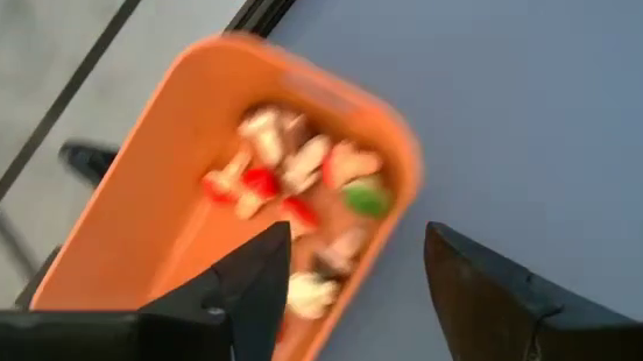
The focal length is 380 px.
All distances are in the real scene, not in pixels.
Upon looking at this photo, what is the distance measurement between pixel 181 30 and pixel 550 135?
4.316 ft

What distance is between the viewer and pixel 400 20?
255 mm

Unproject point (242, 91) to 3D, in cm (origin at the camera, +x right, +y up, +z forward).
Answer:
(-5.0, 5.7, 24.0)

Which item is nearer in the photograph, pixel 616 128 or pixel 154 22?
pixel 616 128

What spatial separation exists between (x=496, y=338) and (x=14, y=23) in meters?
2.10

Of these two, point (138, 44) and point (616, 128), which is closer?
point (616, 128)

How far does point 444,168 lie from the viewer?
0.776ft

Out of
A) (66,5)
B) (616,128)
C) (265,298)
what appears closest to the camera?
(265,298)

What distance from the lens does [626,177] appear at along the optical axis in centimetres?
20.3

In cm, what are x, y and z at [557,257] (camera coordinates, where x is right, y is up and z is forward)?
(13.5, -4.4, 21.4)

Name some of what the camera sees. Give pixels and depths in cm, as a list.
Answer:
- orange basket (171, 158): 23.2 cm

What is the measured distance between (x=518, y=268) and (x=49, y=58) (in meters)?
1.85

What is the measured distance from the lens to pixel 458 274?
8.1 centimetres

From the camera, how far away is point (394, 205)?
22.0 cm

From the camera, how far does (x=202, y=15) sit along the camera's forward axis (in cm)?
124.6

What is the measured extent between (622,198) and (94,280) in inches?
12.04

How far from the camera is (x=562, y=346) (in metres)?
0.05

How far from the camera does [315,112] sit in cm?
23.0
